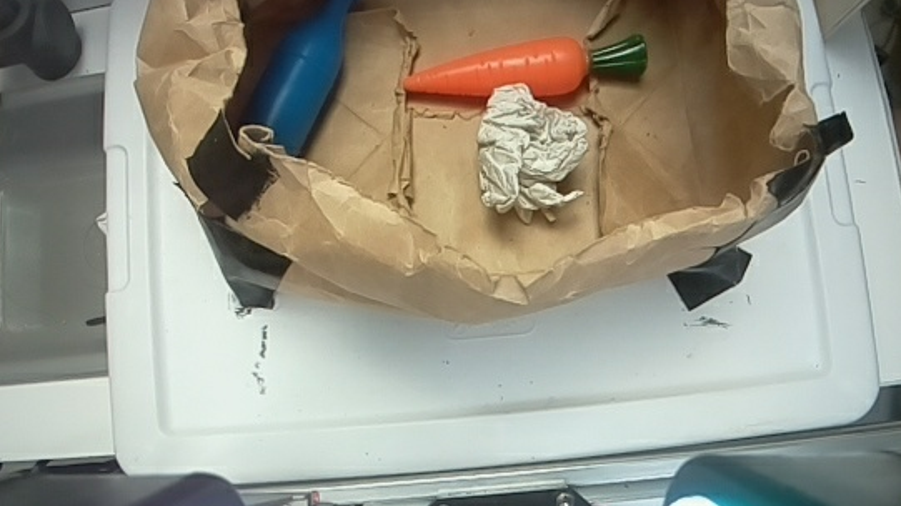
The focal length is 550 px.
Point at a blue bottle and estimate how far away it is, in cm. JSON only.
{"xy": [302, 65], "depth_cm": 27.5}
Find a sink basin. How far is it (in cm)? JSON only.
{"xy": [9, 240], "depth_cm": 32.3}
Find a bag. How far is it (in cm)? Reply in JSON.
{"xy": [435, 263], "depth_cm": 16.3}
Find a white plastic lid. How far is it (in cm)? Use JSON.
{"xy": [483, 365], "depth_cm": 28.7}
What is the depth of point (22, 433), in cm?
30.4
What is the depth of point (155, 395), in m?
0.294
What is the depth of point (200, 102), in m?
0.182
